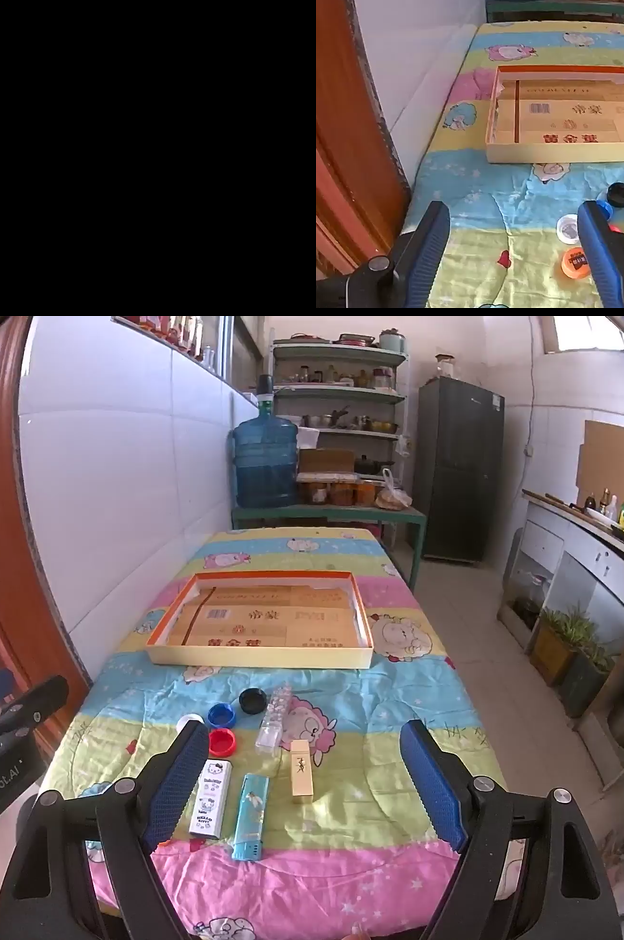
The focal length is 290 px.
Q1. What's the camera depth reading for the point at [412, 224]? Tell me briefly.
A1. Maybe 31.4 cm.

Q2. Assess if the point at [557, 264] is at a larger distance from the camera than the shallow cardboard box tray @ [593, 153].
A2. No

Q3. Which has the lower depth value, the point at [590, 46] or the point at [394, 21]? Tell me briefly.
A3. The point at [394, 21] sits closer.

